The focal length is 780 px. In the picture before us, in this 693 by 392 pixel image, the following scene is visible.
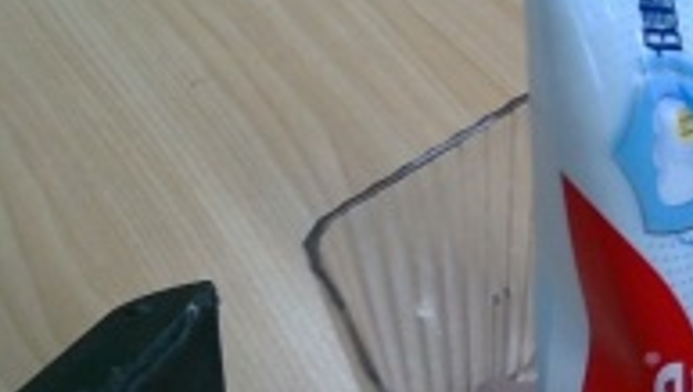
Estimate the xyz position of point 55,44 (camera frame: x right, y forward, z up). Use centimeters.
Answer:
(-11.6, 34.6, 6.0)

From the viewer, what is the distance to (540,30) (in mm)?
132

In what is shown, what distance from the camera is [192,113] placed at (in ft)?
1.026

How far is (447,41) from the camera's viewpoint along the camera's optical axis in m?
0.321

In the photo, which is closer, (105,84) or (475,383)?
(475,383)

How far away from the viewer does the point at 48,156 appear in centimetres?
30.8

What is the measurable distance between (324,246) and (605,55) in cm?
5.7

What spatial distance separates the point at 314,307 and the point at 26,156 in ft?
0.425

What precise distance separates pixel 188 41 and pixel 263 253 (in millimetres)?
113

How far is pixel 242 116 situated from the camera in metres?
0.309

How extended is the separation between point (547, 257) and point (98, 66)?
0.242 meters

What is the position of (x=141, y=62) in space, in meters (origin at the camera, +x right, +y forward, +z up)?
(-0.079, 0.334, 0.052)

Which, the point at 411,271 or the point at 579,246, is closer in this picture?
the point at 579,246

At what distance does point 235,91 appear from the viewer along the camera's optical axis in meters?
0.317

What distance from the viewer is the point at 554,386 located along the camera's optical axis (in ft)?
0.475

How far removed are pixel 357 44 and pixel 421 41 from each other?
0.026 meters

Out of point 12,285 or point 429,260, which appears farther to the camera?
point 12,285

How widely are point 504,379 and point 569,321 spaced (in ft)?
0.266

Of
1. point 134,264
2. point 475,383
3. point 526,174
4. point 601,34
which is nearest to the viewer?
point 601,34

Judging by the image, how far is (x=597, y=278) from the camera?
13.1cm

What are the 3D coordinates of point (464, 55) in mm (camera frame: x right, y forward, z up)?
(48, 315, 55)

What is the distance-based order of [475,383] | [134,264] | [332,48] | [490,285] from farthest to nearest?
[332,48] > [134,264] > [475,383] > [490,285]

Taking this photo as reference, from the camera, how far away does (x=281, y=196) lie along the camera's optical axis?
283mm
